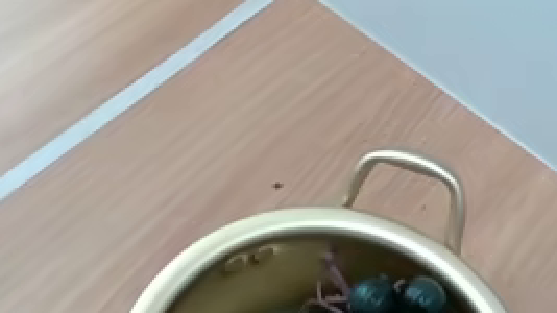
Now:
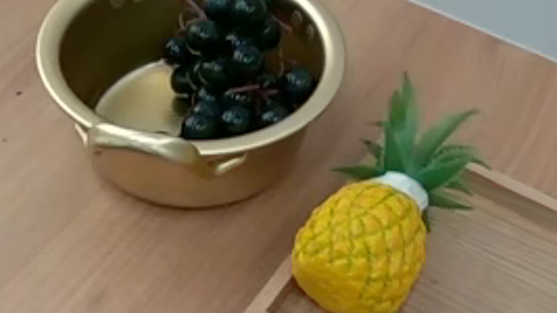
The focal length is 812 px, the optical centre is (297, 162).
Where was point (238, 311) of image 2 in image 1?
out of view
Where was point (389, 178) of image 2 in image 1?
out of view
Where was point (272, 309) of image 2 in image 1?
out of view
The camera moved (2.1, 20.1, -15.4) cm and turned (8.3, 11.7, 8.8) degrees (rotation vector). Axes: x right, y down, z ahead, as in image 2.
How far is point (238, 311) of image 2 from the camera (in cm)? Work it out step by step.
Same point in image 1: out of view, so can't triangulate
Depth by eye ≈ 41.2 cm
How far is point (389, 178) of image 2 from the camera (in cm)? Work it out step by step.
Same point in image 1: out of view, so can't triangulate
Depth by eye ≈ 40.6 cm
